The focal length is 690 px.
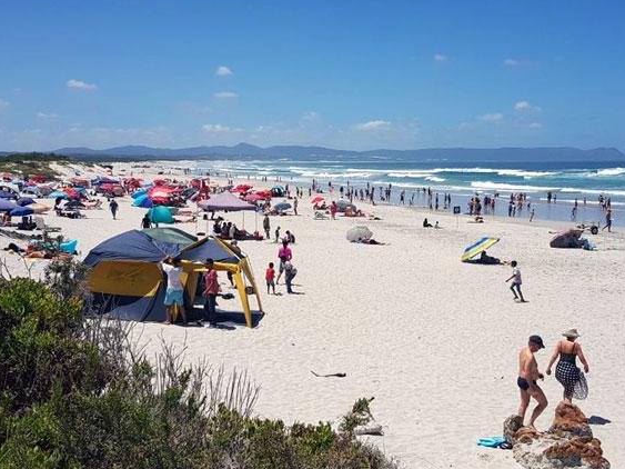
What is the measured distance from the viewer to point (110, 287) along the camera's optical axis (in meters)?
12.5

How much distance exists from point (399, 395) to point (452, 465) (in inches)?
91.2

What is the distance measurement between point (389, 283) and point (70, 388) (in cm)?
1346

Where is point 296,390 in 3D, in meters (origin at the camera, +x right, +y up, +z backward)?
(-0.21, -2.10, -9.27)

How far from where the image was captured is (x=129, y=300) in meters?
12.5

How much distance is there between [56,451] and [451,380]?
725 centimetres

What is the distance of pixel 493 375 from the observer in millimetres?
10388

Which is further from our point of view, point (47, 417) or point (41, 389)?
point (41, 389)

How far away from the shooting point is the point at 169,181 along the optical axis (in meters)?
56.9

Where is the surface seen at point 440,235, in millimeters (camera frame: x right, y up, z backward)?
(5583, -27, -30034)

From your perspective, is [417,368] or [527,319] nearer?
[417,368]

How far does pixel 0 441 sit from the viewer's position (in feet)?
13.8

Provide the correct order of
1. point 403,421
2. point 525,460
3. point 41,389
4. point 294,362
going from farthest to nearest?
point 294,362 > point 403,421 > point 525,460 > point 41,389

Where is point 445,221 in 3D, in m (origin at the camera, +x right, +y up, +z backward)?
(7.16, 0.68, -36.92)

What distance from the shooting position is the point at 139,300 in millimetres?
12482

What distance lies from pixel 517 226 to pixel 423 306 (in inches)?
840

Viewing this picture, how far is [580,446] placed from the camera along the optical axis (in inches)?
268

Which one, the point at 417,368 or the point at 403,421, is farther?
the point at 417,368

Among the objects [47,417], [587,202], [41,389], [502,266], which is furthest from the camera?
[587,202]

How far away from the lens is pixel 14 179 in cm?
4856

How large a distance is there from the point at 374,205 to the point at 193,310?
3655cm

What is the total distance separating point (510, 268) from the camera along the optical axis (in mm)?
21002

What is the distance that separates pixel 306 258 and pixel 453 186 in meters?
59.7
